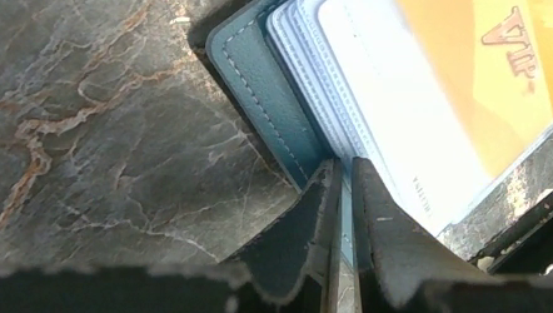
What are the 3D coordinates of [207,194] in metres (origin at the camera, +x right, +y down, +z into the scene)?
(-0.017, 0.009, 0.140)

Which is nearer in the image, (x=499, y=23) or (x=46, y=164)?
(x=46, y=164)

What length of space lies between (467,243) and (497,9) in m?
0.089

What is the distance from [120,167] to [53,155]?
0.046ft

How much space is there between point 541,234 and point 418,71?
13.9 cm

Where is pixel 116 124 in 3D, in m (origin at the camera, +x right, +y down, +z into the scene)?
(-0.034, -0.007, 0.124)

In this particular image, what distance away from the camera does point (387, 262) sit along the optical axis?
0.261 ft

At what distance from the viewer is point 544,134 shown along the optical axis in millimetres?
178

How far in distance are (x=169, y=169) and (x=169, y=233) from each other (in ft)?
0.054

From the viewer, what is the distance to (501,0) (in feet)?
0.477

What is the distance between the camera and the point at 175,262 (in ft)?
0.465

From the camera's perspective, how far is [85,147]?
0.402 ft

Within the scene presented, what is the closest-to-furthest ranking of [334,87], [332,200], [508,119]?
[332,200]
[334,87]
[508,119]

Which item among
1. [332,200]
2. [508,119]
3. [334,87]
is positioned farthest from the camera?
[508,119]

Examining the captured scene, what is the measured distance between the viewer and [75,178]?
124mm

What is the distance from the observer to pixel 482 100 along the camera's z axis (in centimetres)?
15.7

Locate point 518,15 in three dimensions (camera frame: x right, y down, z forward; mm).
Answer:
(72, -42, 151)

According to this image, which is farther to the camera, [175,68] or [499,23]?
[499,23]

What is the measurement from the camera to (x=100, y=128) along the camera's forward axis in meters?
0.123

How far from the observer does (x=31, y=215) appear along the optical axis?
0.122 m

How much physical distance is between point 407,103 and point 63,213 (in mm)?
87

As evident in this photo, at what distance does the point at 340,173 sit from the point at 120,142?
0.050m
